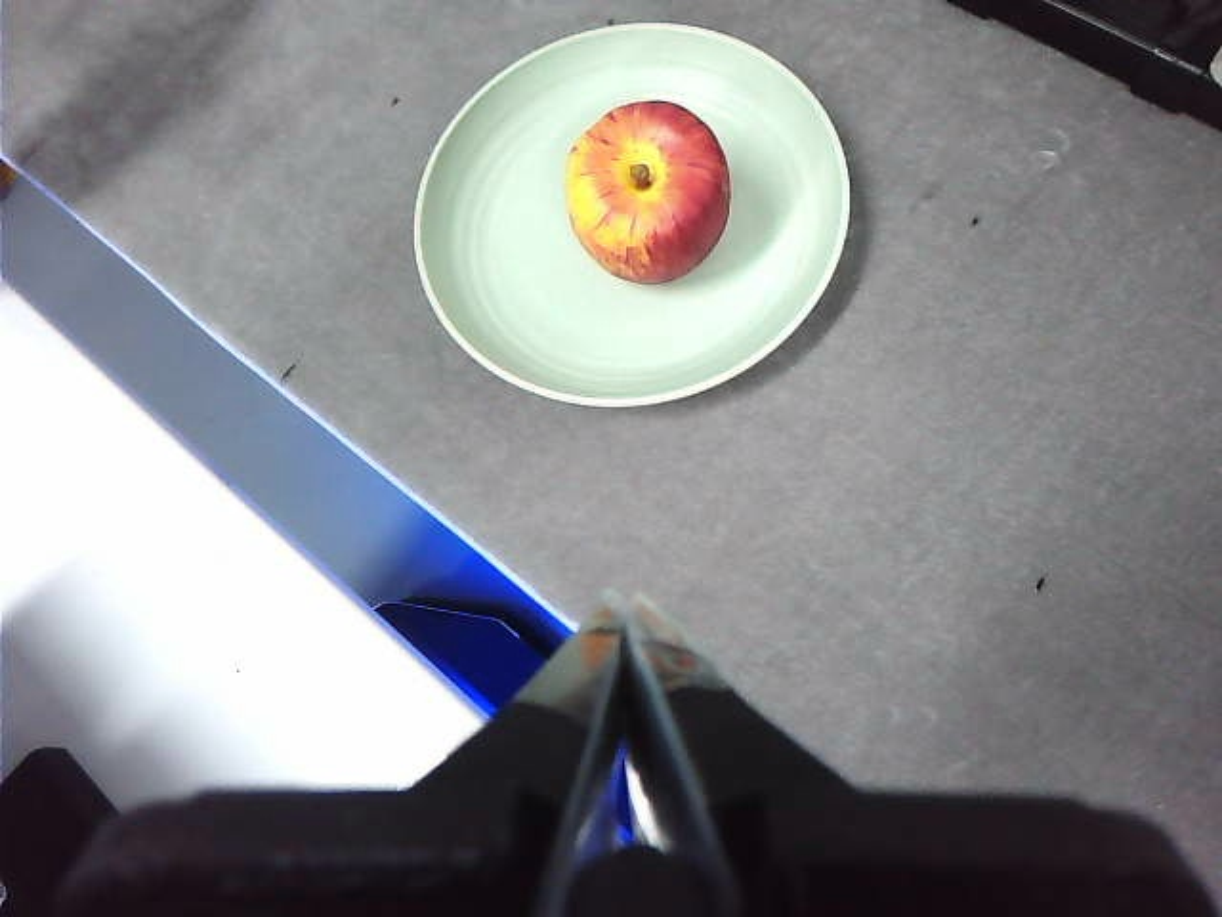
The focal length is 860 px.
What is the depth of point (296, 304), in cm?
42.9
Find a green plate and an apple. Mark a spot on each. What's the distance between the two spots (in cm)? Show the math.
Green plate: pixel (579, 335), depth ≈ 40.4 cm
Apple: pixel (646, 176), depth ≈ 35.4 cm
Gap across the image ≈ 6.5 cm
Depth gap = 40.4 - 35.4 = 5.0 cm
Total distance = √(gap across the image² + depth gap²) = √(6.5² + 5.0²) = 8.2 cm
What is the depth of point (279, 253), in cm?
44.0
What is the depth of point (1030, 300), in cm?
37.9
